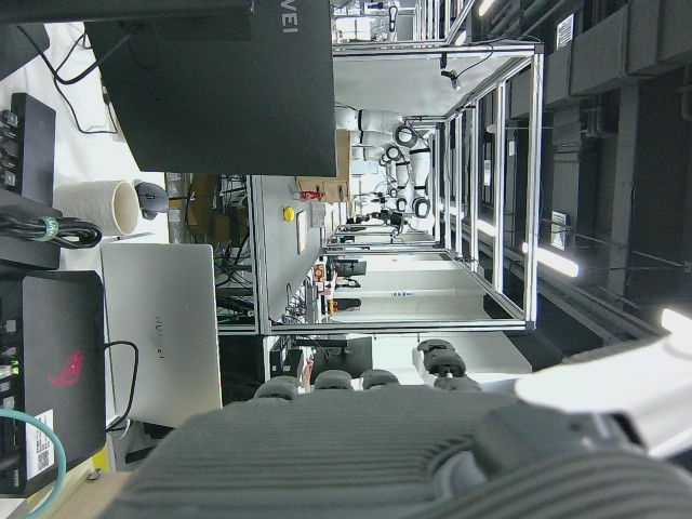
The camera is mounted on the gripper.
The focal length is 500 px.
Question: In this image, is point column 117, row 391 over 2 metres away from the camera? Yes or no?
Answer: No

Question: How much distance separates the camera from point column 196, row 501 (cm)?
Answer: It's roughly 8 centimetres from the lens.

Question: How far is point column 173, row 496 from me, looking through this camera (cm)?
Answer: It's 8 centimetres away.

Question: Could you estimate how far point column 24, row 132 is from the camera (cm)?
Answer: I'd estimate 65 centimetres.

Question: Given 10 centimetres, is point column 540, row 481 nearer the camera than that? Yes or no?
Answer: Yes

